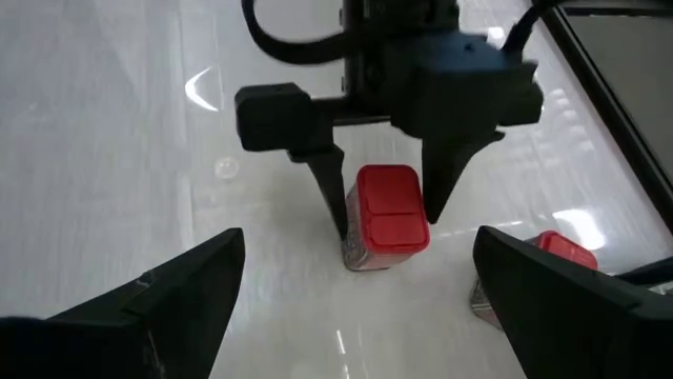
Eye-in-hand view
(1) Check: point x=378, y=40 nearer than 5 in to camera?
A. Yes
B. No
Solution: B
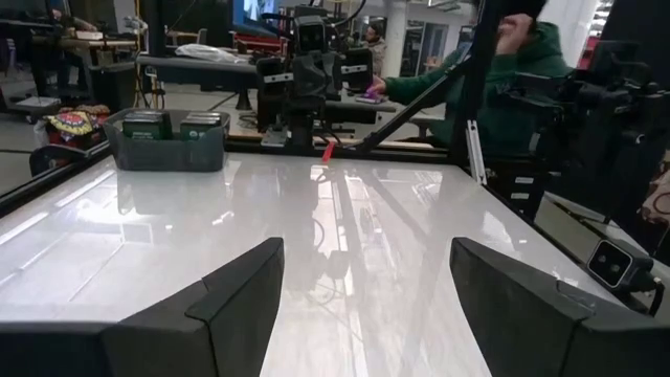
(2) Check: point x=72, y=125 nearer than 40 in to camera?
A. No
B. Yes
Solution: A
